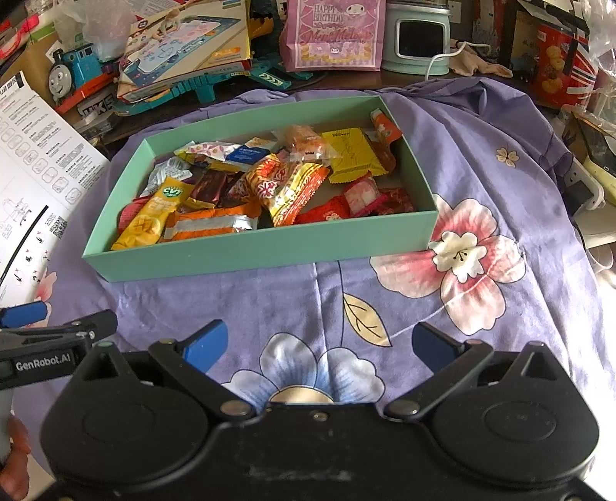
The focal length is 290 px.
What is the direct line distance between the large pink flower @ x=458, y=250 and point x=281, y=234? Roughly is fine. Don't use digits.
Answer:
one hundred seventy-nine millimetres
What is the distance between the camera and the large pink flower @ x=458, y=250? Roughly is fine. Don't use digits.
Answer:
two hundred seventy-one millimetres
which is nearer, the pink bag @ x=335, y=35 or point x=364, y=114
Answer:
point x=364, y=114
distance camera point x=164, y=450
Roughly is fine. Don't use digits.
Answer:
thirty-nine millimetres
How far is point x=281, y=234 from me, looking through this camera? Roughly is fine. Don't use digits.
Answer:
two hundred forty-two millimetres
